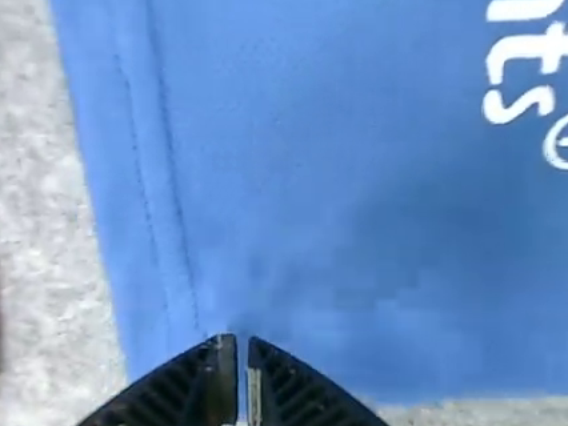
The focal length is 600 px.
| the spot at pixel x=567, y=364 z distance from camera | 6.0 inches |
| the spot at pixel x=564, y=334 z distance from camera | 5.8 inches |
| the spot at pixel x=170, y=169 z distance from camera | 5.0 inches |
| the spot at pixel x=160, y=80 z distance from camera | 4.7 inches |
